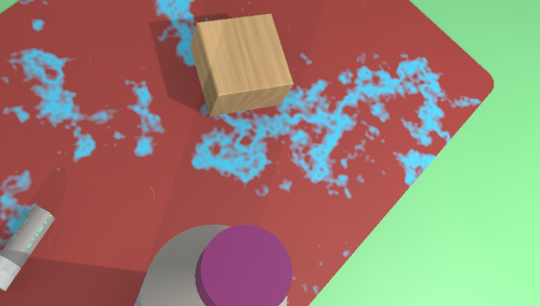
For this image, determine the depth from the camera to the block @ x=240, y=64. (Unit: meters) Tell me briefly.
I'd say 0.397 metres.
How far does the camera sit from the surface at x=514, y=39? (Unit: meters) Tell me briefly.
0.509 metres.
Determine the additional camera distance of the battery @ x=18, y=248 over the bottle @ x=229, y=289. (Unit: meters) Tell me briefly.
Estimated 0.150 metres.
